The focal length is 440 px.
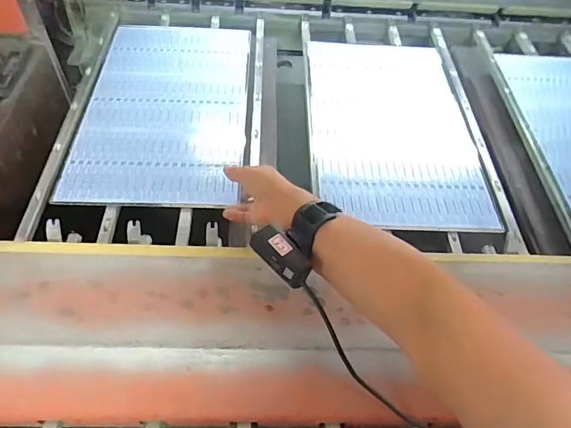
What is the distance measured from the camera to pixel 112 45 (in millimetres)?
867

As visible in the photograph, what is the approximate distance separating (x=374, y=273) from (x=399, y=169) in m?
0.36

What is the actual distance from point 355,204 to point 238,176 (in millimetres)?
200

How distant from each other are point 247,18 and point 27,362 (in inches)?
32.11

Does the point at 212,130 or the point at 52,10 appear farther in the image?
the point at 52,10

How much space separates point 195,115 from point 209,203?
19.9cm

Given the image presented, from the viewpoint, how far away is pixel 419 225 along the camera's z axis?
0.66 meters

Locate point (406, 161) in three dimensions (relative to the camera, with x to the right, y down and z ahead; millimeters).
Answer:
(201, -87, 726)

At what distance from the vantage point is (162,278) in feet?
1.68

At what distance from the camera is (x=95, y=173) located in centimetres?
66.9

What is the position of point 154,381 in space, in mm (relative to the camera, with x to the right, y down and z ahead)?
(-140, 179, 461)

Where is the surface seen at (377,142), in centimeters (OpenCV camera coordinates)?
(15.8, -12.2, 75.3)

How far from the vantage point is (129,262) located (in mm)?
523

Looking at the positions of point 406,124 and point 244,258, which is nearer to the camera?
point 244,258

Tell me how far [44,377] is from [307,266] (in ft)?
1.00

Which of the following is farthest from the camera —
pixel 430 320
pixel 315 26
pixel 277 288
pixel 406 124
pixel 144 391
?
pixel 315 26

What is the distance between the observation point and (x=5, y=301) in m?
0.48

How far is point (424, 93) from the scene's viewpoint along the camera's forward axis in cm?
84.6

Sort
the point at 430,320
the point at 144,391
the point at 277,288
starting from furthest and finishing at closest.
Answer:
the point at 277,288, the point at 144,391, the point at 430,320

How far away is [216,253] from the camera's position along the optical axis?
0.54 meters

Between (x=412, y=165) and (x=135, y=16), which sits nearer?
(x=412, y=165)

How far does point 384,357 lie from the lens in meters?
0.47

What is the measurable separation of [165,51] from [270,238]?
1.913ft
